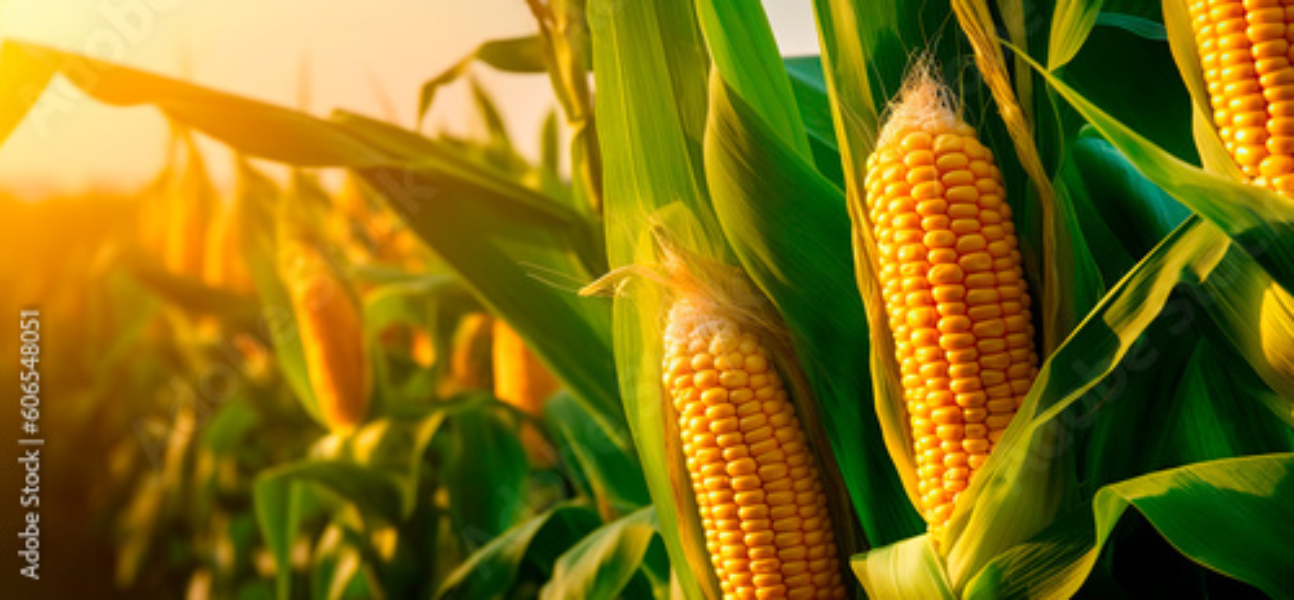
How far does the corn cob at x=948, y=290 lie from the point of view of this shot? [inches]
That's 28.4 inches.
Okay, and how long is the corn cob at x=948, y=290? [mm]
close to 185 millimetres
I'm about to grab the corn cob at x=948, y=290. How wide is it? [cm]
Maybe 5.5 centimetres.
